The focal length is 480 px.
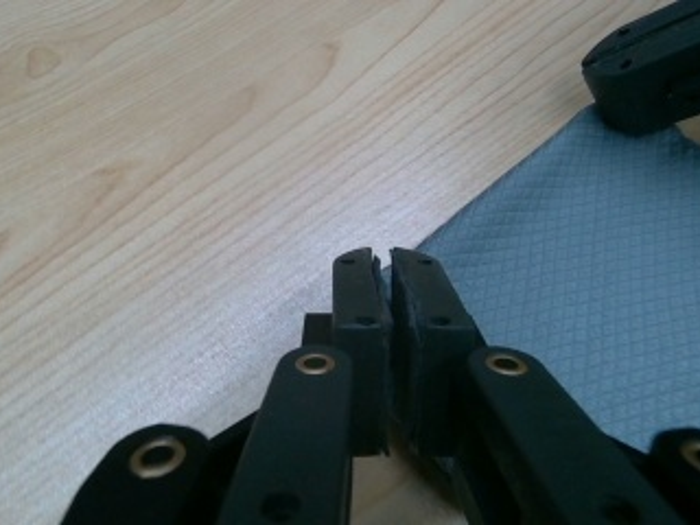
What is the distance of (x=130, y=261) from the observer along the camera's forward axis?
122 mm

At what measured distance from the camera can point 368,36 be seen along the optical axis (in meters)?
0.166

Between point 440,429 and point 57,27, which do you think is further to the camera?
point 57,27

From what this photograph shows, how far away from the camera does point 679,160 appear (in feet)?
0.460

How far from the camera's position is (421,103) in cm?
15.1

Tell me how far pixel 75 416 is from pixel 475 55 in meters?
0.159

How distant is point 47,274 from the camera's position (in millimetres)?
120

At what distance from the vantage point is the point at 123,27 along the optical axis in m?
0.166

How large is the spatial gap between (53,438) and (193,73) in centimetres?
11.6

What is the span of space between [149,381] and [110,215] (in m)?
0.050

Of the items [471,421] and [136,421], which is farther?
[136,421]

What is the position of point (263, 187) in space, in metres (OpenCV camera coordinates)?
(-0.025, -0.021, 0.134)

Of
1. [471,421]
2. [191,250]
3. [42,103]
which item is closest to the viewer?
[471,421]

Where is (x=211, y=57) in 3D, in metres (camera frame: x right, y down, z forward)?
(-0.047, -0.069, 0.159)

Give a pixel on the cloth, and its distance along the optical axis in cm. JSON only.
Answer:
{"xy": [639, 318], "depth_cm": 10.3}

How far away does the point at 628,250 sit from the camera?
126 millimetres

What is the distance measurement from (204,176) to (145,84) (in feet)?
0.148

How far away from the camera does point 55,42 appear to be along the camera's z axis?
0.161 metres
